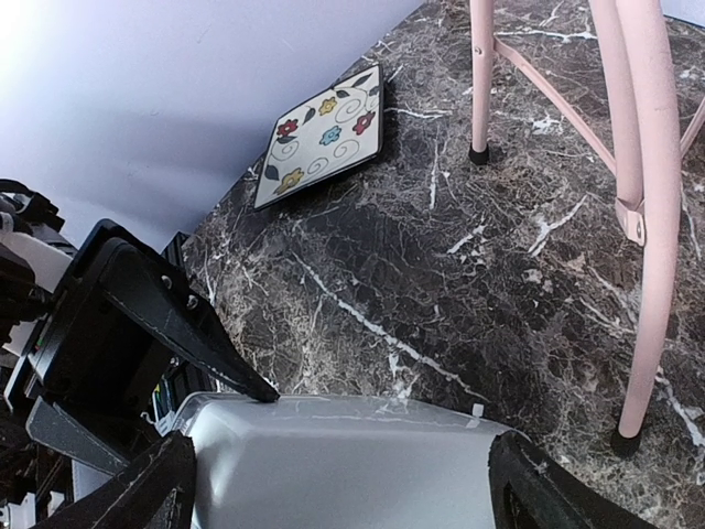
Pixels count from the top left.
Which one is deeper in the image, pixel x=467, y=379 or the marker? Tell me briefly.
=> There isn't a marker in this view.
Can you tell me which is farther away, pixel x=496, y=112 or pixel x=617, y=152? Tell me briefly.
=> In this photo, of pixel x=496, y=112 and pixel x=617, y=152, the more distant one is pixel x=496, y=112.
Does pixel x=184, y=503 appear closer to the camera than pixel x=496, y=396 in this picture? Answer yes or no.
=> yes
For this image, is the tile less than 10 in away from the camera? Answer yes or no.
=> no
